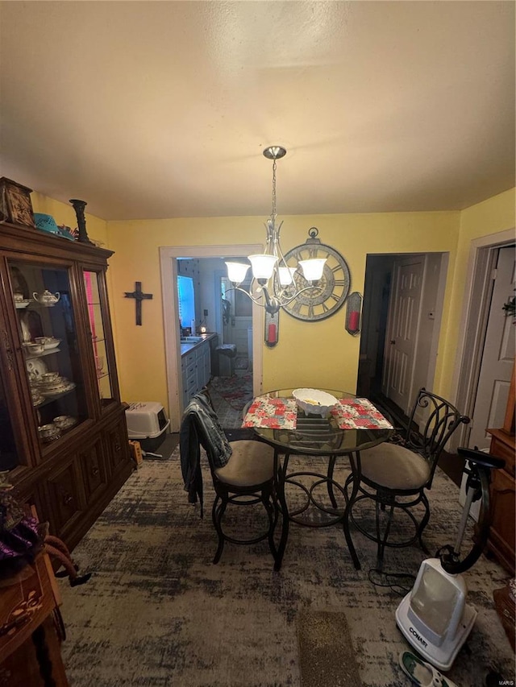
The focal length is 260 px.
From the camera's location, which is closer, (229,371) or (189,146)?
(189,146)

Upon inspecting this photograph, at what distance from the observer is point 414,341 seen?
3.26 m

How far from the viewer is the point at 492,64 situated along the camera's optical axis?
92 cm

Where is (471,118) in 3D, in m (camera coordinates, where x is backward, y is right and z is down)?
(-1.19, 0.97, -1.02)

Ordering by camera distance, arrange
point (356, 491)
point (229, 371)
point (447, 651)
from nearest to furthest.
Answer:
1. point (447, 651)
2. point (356, 491)
3. point (229, 371)

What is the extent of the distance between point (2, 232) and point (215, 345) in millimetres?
3952

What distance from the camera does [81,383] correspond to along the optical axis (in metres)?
1.90

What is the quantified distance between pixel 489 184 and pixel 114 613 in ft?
11.7

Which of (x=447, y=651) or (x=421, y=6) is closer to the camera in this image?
(x=421, y=6)

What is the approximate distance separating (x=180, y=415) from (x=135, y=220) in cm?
221

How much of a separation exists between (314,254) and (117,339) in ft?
7.80

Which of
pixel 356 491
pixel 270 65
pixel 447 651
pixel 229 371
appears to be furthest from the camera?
pixel 229 371

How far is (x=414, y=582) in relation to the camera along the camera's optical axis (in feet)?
4.45

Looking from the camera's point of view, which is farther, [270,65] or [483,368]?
[483,368]

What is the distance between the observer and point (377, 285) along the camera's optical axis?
4469 mm

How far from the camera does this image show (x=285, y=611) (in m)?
1.34

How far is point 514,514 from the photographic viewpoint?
1447mm

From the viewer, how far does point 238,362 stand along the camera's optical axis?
19.0ft

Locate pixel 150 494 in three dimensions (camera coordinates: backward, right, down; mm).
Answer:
(-2150, -882, 1242)

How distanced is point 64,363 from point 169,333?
3.84 ft

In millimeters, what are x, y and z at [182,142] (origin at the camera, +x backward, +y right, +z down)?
(-1395, -400, -1067)

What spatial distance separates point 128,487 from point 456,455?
309 centimetres

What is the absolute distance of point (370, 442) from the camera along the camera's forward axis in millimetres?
1486
